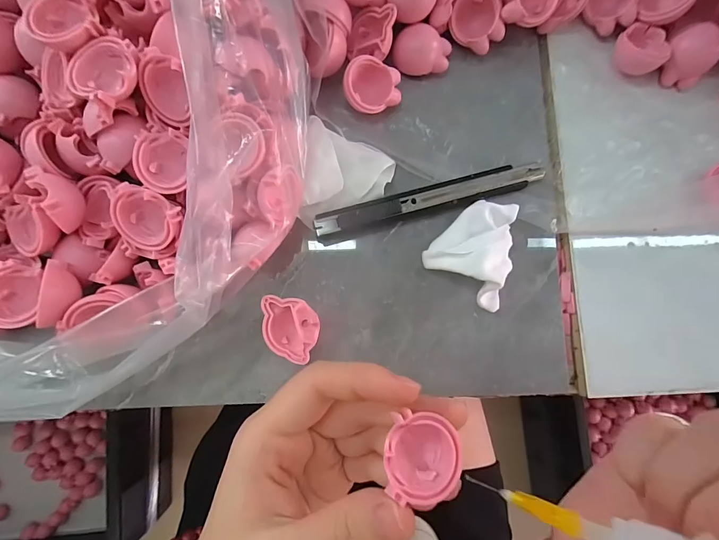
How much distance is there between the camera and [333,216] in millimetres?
200

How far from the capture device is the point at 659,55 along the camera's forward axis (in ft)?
0.679

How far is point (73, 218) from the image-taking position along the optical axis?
0.175 meters

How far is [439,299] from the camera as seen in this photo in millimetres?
204

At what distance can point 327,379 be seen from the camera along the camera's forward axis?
13.9 centimetres

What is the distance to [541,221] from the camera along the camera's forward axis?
8.27 inches

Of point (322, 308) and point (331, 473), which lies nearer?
point (331, 473)

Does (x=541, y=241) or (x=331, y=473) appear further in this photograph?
(x=541, y=241)

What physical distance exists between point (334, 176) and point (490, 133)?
0.100 meters

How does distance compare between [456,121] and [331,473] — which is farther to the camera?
[456,121]

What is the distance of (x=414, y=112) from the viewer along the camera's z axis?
0.219m

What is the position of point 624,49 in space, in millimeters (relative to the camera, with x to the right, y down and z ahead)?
(157, -130, 213)

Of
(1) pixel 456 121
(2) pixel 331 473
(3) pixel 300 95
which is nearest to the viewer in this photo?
(2) pixel 331 473

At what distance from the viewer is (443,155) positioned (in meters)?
0.215

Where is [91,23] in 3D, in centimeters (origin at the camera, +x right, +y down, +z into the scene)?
(-11.7, -10.8, 15.7)

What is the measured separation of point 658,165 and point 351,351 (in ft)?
0.693

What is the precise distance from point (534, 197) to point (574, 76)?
8.2cm

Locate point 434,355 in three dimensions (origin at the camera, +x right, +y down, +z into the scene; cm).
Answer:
(4.2, 4.8, 20.1)

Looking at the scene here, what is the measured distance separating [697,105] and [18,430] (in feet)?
3.774

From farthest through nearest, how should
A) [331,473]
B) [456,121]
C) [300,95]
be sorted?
[456,121] → [300,95] → [331,473]

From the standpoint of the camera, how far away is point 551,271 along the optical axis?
20.8cm

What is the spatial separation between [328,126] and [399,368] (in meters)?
0.141

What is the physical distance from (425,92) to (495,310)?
138 mm
